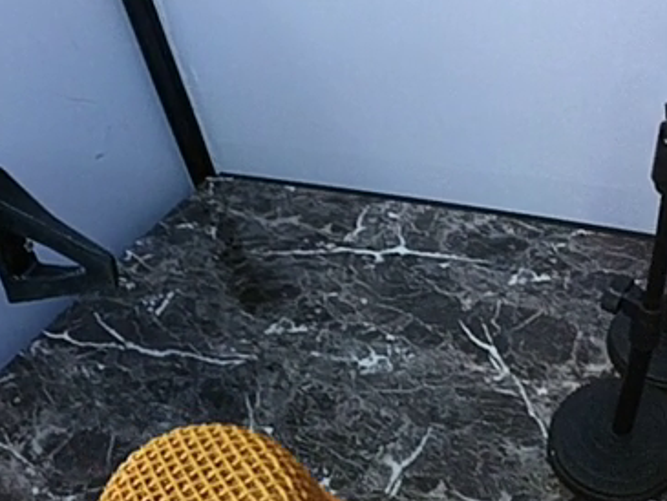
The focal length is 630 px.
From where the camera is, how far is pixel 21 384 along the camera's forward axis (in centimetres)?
63.1

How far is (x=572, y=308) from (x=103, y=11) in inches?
26.93

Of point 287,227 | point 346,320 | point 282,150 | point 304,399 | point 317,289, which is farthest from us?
point 282,150

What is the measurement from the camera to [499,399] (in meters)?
0.508

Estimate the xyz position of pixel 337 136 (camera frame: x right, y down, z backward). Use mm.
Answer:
(6, -145, -790)

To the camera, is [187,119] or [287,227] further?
[187,119]

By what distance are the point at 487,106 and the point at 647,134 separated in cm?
17.7

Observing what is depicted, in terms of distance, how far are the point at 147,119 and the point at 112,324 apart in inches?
12.97

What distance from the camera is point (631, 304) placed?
37.0 cm

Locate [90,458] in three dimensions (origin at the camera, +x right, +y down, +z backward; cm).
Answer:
(-22.4, 19.8, -53.6)

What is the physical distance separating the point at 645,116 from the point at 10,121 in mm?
714

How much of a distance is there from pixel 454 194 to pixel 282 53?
0.897ft

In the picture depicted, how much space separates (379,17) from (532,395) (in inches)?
16.53

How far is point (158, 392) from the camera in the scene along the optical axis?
0.592 metres

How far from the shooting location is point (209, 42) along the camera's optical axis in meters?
0.798

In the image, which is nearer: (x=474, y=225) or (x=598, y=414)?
(x=598, y=414)

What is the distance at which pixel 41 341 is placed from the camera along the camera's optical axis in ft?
2.265

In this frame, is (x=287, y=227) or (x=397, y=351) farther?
(x=287, y=227)

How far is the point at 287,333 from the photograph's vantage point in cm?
62.4

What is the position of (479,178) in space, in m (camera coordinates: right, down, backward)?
(0.172, -0.083, -0.719)

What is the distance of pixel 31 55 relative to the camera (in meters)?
0.685

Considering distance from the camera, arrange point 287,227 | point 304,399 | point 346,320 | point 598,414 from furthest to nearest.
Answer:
point 287,227, point 346,320, point 304,399, point 598,414

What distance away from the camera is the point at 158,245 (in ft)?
2.619
